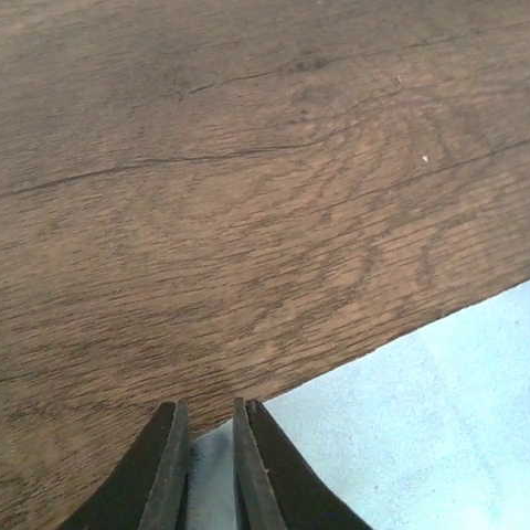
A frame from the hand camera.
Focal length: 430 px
- the light blue cloth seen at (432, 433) camera depth: 4.2 inches.
- alignment offset from the tool axis to the light blue cloth: Right by 2.1 inches and down by 0.4 inches.
